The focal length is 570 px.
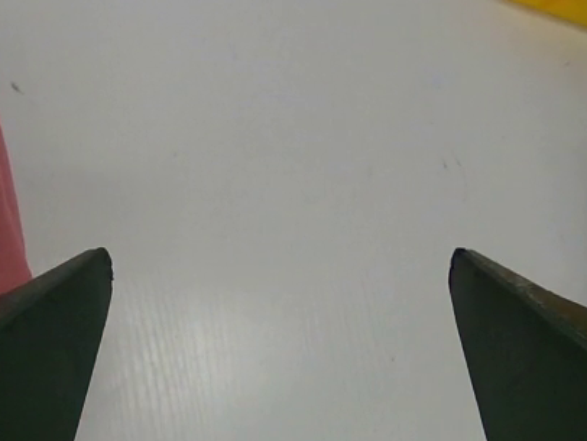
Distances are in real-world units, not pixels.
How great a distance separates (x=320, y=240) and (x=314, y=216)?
1.6cm

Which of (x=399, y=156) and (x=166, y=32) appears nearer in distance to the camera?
(x=166, y=32)

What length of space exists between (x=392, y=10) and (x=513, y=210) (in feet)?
0.609

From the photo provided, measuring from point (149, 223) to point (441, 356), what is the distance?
0.686ft

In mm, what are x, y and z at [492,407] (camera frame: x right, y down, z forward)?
(42, 40, 122)

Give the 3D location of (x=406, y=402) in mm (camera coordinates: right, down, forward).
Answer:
(69, 112, 355)

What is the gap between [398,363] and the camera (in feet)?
1.175

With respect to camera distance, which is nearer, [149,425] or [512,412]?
[512,412]

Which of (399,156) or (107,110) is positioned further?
(399,156)

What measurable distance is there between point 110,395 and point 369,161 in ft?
0.721

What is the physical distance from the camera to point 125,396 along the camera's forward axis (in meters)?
0.271

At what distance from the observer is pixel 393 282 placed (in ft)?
1.220

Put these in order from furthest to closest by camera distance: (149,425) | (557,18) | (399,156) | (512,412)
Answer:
(557,18)
(399,156)
(149,425)
(512,412)

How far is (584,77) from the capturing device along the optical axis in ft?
1.930

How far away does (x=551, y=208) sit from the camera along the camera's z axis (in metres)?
0.488

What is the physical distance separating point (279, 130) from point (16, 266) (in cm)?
17.5

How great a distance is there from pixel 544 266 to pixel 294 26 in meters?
0.275

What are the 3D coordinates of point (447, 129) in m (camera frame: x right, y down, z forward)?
(0.118, -0.070, 0.438)

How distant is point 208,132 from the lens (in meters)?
0.329

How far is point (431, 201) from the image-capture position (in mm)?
408

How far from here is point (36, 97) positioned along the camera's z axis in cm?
28.1

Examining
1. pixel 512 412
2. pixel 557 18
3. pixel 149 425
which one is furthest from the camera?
pixel 557 18

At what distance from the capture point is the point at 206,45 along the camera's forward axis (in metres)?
0.342
